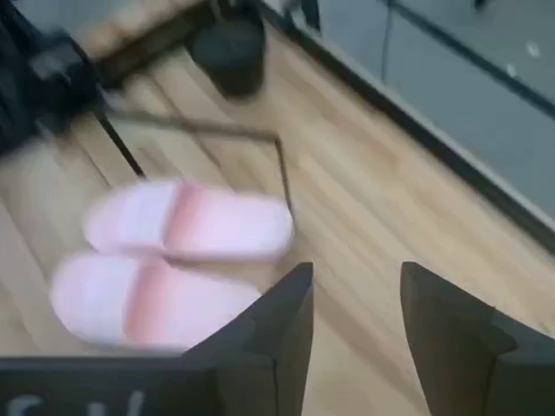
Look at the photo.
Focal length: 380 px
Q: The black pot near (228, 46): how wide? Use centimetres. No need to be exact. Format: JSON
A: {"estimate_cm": 10}
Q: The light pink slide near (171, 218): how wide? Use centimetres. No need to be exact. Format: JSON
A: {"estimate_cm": 9}
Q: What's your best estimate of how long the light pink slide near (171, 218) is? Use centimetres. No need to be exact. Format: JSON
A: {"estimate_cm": 25}
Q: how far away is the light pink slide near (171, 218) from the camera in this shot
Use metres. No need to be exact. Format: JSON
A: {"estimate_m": 0.43}
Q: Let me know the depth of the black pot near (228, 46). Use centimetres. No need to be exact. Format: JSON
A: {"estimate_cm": 54}
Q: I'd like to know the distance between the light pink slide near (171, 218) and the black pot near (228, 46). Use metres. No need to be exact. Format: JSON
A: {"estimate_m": 0.27}
